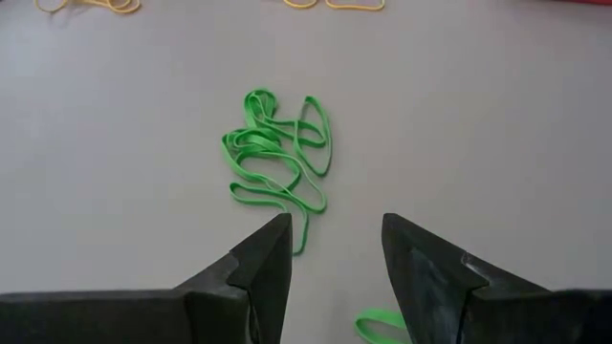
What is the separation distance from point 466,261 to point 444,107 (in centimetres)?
23.2

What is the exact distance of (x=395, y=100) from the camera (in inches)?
10.82

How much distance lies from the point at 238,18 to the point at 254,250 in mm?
331

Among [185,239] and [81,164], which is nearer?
[185,239]

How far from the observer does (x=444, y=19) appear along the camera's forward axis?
0.345 m

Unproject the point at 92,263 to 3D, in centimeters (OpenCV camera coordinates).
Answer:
(-13.7, 5.5, 19.3)

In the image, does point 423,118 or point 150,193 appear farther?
point 423,118

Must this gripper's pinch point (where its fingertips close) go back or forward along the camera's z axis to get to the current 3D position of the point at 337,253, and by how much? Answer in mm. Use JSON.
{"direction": "forward", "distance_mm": 90}

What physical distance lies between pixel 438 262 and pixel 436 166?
0.184 m

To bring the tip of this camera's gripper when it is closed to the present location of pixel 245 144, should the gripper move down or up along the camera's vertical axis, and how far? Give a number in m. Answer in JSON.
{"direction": "up", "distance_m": 0.043}

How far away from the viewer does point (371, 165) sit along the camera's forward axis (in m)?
0.237

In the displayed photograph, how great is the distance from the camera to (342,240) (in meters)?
0.205

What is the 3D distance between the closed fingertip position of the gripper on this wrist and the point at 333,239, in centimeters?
9.9

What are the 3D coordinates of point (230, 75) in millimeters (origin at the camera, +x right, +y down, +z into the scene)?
(-73, -93, 288)

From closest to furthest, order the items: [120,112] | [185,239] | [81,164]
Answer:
1. [185,239]
2. [81,164]
3. [120,112]

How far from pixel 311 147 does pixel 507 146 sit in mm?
159

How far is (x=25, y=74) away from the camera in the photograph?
0.285 m

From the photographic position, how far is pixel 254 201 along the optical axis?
0.216 m

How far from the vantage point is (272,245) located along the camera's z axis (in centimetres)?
7.9

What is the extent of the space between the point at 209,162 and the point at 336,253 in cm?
11.6

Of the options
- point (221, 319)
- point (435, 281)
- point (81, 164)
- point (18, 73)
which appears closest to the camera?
point (221, 319)

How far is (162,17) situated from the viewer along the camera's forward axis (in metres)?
0.338

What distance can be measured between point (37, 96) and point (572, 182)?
44.7 cm

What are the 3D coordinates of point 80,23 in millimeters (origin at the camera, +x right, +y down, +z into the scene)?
(-245, -164, 329)

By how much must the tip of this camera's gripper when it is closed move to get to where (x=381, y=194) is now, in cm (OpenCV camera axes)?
(4.2, -0.5, 11.4)

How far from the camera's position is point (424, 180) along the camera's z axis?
0.231 m
